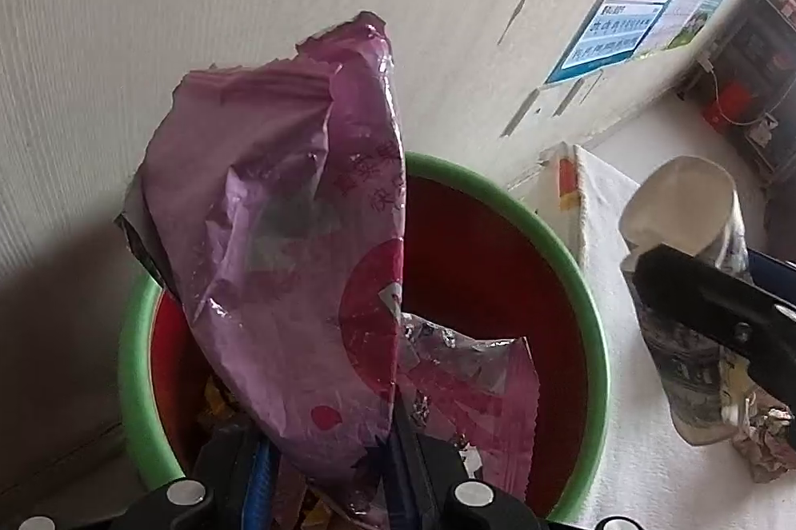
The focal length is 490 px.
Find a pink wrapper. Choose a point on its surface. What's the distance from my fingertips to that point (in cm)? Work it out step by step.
Where the fingertips would meet: at (327, 409), depth: about 13.1 cm
Pink wrapper: at (263, 206), depth: about 8.6 cm
Forward = object depth - fingertip depth = 8.6 - 13.1 = -4.5 cm
Right of the fingertips: about -1.1 cm
Down from the fingertips: about -4.8 cm
Straight-line distance = sqrt(forward^2 + right^2 + down^2) = sqrt((-4.5)^2 + (-1.1)^2 + (-4.8)^2) = 6.7 cm
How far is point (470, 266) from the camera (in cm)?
30.6
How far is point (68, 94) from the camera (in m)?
0.175
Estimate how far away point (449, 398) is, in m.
0.134
